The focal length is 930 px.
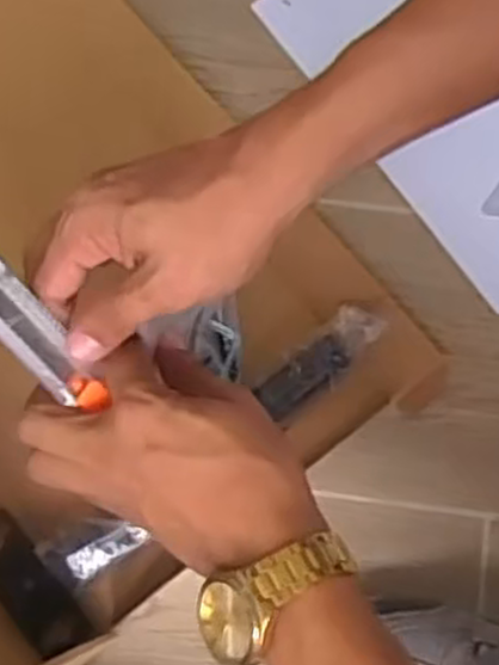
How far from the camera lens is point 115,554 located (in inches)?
21.58

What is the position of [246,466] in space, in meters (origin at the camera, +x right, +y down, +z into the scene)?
(-0.002, 0.056, 0.389)

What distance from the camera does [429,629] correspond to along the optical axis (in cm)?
52.2

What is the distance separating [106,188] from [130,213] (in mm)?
22

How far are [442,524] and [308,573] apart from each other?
0.243m

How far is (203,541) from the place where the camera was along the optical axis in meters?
0.393

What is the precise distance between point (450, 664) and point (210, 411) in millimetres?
220

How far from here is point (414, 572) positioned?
22.73 inches

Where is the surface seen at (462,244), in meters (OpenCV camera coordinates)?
(0.143, -0.059, 0.648)

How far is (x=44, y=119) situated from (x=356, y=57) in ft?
1.153

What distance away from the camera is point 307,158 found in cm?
36.7

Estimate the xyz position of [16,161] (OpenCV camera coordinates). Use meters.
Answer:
(-0.164, -0.119, 0.651)

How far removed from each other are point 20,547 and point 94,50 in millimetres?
346

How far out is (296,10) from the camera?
0.686m

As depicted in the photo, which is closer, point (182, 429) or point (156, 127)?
point (182, 429)

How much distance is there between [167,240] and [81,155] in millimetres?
305

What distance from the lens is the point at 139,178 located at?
0.385m

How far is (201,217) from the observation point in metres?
0.375

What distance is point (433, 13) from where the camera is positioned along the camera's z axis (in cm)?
34.4
